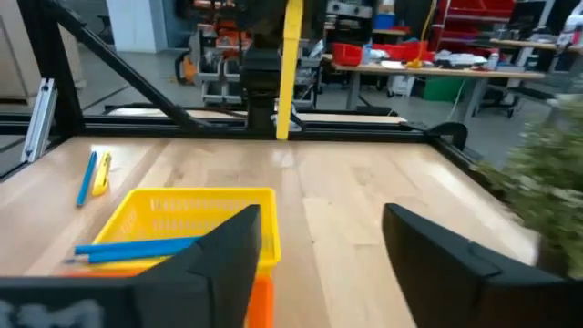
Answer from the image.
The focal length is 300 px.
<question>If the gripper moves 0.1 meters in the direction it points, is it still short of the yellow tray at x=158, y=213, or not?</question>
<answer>yes</answer>
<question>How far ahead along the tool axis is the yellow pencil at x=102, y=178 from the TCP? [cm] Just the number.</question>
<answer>28.7</answer>
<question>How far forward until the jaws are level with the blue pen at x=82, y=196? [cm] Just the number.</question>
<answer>24.4</answer>
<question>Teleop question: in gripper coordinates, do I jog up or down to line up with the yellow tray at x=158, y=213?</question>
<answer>down</answer>
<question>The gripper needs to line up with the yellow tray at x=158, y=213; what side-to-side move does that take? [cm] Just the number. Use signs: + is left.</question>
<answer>15.6</answer>
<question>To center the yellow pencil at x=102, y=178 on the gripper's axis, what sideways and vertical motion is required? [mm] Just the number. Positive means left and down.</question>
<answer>283, 108</answer>
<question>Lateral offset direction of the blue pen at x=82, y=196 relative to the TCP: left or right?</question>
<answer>left</answer>
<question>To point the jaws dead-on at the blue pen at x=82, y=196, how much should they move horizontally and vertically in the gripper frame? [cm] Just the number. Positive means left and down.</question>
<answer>28.5, 11.5</answer>
